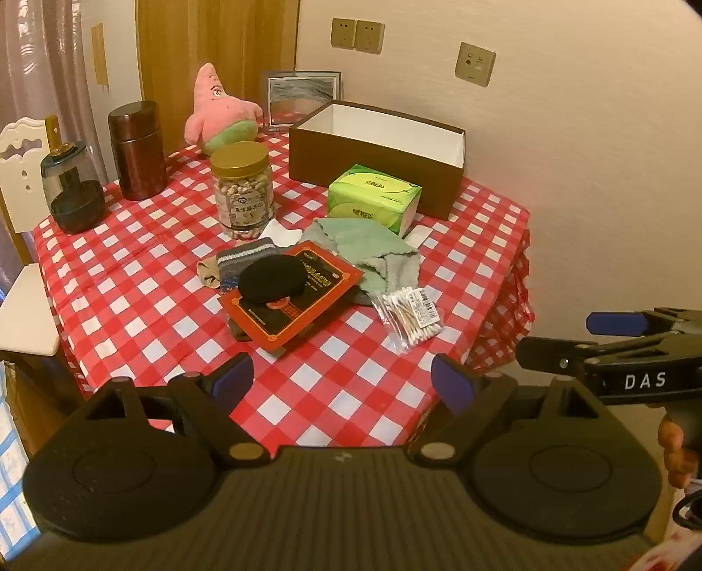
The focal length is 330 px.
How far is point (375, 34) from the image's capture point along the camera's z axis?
2.209ft

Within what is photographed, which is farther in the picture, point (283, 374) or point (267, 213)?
point (267, 213)

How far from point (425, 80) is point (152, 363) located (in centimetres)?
80.7

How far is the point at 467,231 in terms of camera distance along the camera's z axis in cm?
59.4

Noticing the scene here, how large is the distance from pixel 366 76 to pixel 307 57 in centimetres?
22.6

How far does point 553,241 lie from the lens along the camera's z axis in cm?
68.6

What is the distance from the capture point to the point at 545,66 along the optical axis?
1.578 ft

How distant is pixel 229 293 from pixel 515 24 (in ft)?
2.493

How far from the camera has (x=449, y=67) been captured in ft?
2.044

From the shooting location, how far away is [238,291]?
1.334ft

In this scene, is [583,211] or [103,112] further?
[103,112]

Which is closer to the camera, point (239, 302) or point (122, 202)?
point (239, 302)

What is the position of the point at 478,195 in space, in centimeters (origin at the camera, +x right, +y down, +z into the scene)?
(31.7, -19.5, 70.3)

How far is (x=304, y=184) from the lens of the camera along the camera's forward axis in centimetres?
65.6

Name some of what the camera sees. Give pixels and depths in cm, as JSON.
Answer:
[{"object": "brown canister", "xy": [135, 149], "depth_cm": 51.0}, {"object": "green tissue box", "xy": [373, 197], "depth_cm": 49.4}, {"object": "red packet", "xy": [291, 299], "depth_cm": 39.8}, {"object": "open brown box", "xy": [377, 153], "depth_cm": 55.9}, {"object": "green-grey cloth", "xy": [373, 252], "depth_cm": 46.1}, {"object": "dark grinder", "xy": [74, 193], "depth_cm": 45.5}]

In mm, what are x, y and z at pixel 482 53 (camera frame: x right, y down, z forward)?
(311, -499, 550)

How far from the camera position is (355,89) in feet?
2.677

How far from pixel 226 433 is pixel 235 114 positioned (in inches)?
29.81
